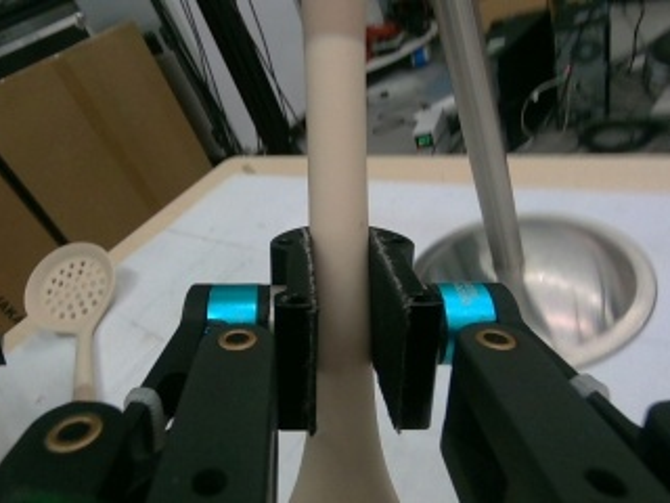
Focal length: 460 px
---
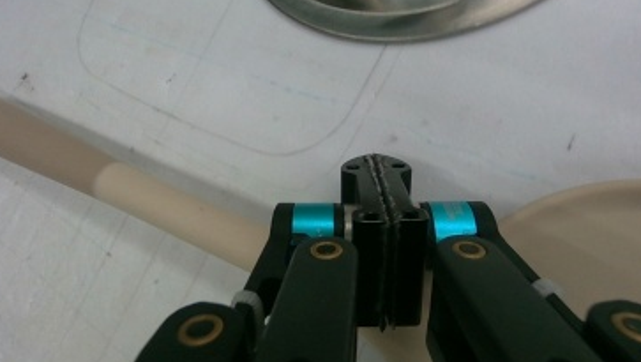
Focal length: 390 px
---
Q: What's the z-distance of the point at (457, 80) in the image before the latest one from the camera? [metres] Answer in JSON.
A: {"result_m": 0.22}
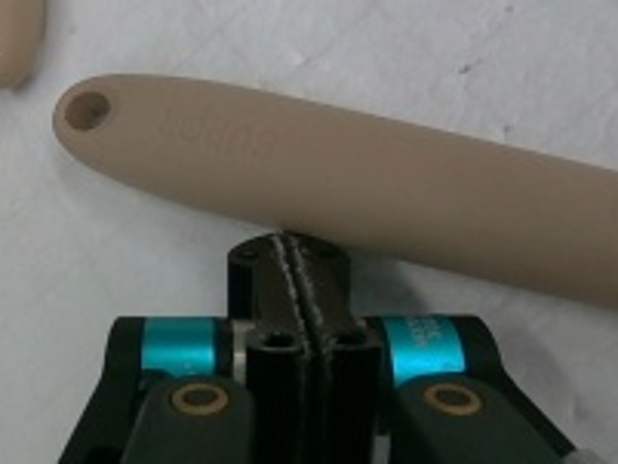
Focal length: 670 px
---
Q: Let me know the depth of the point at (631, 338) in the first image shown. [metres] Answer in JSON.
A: {"result_m": 0.25}
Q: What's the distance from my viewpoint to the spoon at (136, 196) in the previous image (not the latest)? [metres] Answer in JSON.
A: {"result_m": 0.14}
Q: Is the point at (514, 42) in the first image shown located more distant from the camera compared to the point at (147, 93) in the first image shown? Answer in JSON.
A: {"result": false}
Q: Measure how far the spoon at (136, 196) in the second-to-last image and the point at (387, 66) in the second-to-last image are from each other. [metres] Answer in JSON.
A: {"result_m": 0.10}
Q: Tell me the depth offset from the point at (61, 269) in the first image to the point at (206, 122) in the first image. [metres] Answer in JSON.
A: {"result_m": 1.57}
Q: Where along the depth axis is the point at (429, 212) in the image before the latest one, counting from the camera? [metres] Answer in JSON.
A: {"result_m": 0.08}
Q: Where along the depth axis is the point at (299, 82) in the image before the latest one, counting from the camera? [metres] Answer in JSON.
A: {"result_m": 0.13}
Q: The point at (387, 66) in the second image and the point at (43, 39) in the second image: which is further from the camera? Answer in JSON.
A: {"result": "point at (43, 39) in the second image"}
